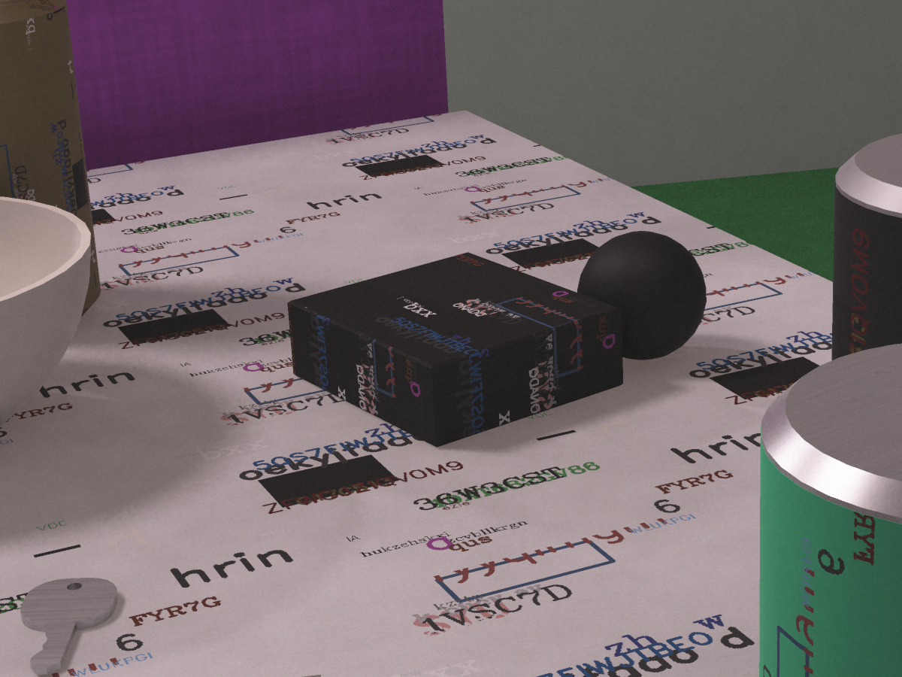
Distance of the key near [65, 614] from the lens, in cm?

50.0

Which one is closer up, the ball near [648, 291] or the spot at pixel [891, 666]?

spot at pixel [891, 666]

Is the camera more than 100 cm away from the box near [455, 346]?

no

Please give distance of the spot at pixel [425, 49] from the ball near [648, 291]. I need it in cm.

43.0

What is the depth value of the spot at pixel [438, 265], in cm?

67.5

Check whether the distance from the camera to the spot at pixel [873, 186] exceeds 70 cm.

no

